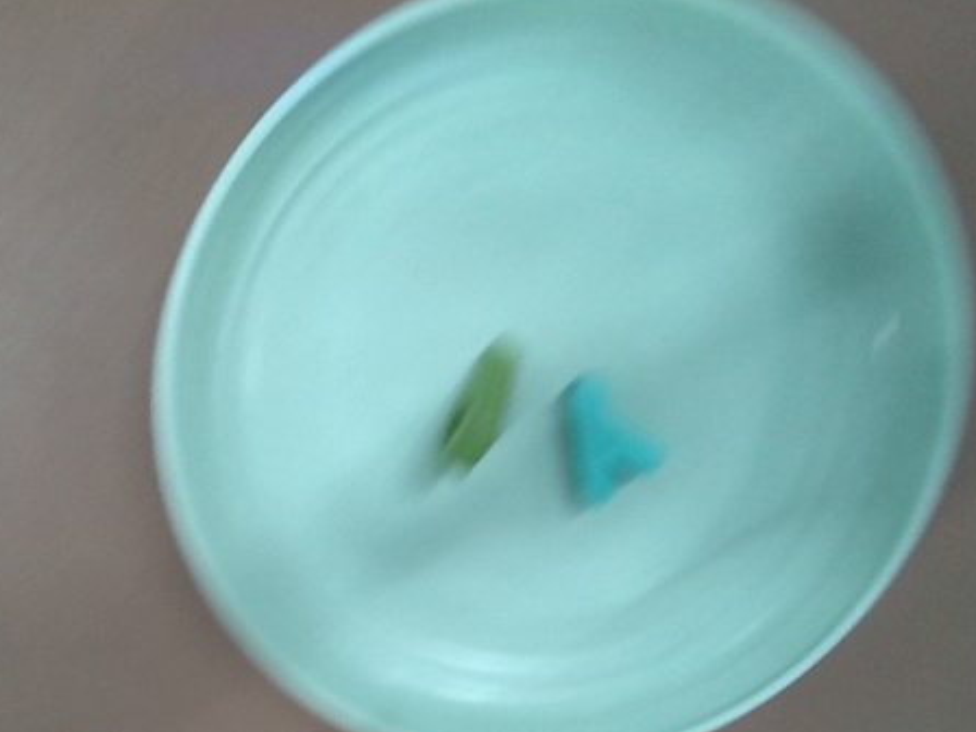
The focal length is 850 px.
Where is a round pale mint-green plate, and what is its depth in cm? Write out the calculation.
Position in the image: (621, 164)
Opposite edges: (157, 364), (968, 364)
Span in the image = 968 - 157 = 811 px
Physical span ~ 19.9 cm
Distance from the camera = focal length * physical span / span in the image = 850 * 19.9 / 811 = 20.9 cm
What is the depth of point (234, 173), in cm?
18.6
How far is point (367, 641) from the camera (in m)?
0.236
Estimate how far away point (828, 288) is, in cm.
21.8
